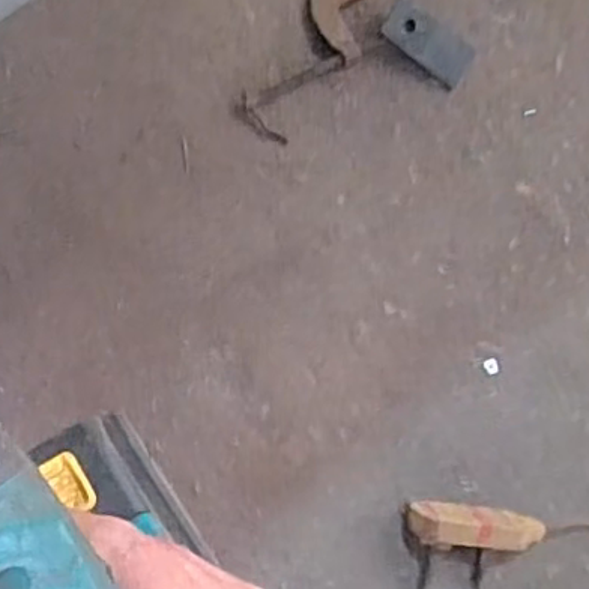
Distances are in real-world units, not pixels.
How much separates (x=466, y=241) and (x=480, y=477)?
1.032 ft

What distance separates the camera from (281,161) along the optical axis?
1.195 meters

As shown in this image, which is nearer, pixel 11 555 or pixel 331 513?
pixel 11 555

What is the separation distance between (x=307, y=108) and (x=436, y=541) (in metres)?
0.577

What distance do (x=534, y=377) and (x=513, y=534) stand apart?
0.212m

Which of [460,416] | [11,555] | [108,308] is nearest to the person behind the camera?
[11,555]

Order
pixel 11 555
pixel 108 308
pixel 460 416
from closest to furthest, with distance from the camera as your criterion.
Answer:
pixel 11 555, pixel 108 308, pixel 460 416

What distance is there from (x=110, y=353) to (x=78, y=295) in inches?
3.23

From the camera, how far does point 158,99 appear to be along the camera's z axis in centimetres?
116.7

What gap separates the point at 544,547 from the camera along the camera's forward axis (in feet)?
3.969

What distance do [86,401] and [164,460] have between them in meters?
0.121

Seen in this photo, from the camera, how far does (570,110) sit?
4.344 ft

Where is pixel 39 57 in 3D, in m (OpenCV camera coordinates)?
(-0.321, -0.298, 1.125)

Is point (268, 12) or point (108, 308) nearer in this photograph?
point (108, 308)

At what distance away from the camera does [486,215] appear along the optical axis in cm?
126.3

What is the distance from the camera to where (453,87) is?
4.095ft

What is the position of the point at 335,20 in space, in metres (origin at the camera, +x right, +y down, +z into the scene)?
(0.052, -0.361, 1.229)

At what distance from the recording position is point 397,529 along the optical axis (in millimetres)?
1154

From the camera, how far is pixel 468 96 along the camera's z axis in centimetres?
127.1

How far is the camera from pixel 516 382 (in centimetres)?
124.0

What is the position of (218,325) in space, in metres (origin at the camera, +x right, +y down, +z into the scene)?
(-0.097, 0.039, 1.139)

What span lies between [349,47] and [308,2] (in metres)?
0.084
